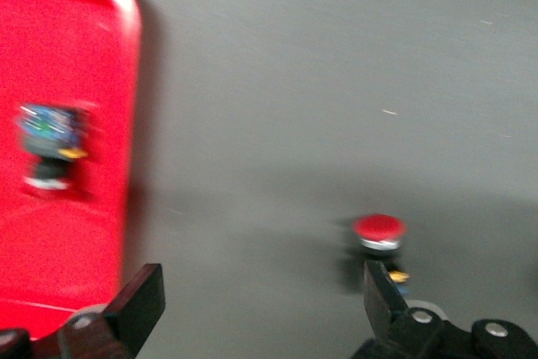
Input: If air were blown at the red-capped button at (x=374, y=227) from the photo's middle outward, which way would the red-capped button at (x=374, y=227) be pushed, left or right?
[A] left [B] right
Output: [B]
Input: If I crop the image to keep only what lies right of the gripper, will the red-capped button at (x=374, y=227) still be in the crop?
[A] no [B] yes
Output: [B]
